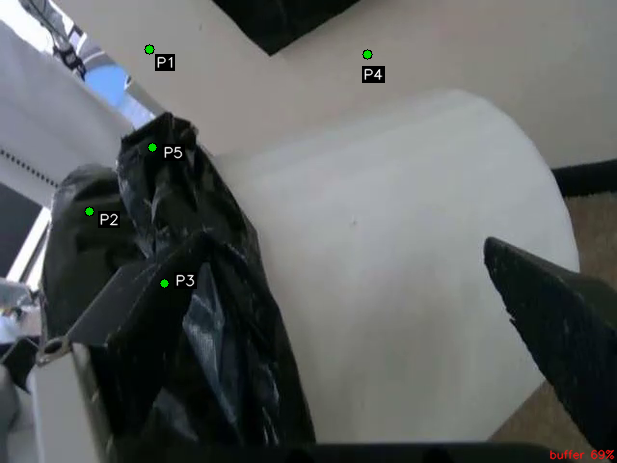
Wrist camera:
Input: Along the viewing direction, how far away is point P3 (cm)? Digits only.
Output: 9.2
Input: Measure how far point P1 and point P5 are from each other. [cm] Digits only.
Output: 57.9
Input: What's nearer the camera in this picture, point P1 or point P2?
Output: point P2
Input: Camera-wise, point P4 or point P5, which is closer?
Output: point P5
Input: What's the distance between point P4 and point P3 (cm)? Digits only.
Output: 44.0
